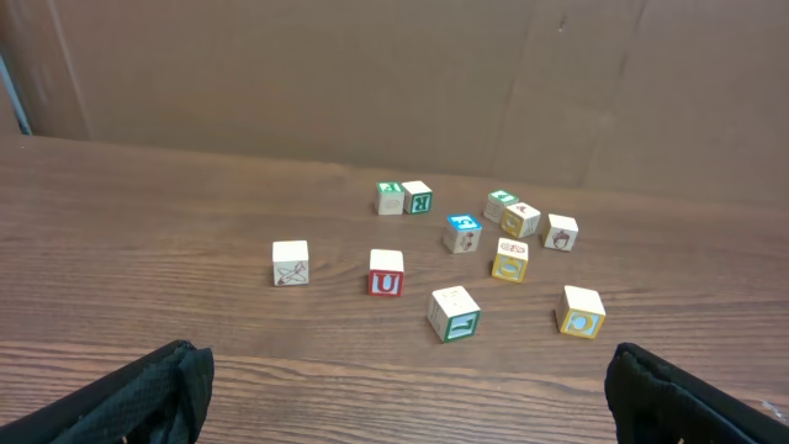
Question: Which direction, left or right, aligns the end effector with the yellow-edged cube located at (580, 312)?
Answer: right

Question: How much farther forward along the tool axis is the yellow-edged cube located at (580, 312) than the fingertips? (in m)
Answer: 0.193 m

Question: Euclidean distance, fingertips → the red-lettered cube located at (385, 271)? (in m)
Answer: 0.252 m

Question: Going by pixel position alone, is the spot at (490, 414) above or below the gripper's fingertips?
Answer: below

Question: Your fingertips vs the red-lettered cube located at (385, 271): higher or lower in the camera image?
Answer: lower

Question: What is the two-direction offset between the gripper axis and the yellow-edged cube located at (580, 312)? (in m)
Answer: right by 0.152 m, down by 0.139 m

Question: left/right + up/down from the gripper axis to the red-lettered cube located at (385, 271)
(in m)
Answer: left by 0.009 m, down by 0.118 m

